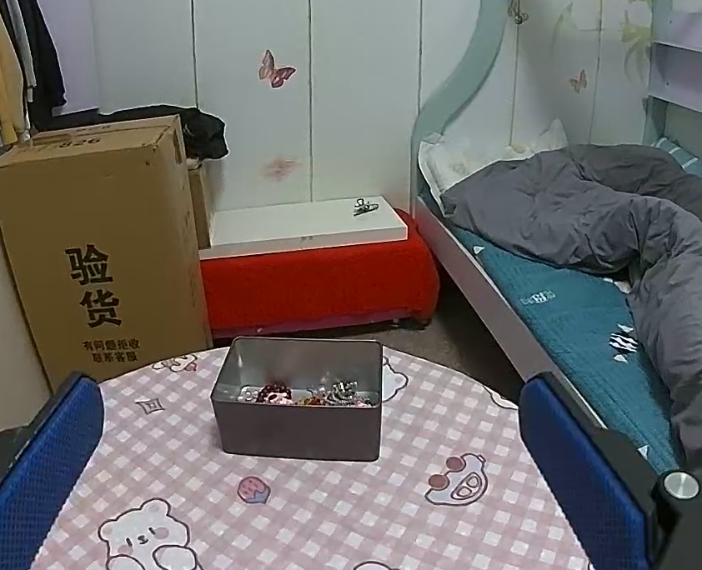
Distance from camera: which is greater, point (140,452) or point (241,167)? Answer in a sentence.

My answer is point (241,167).

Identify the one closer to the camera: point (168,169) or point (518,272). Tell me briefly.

Going with point (168,169).

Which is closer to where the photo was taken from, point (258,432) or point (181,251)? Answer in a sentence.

It looks like point (258,432) is nearer.

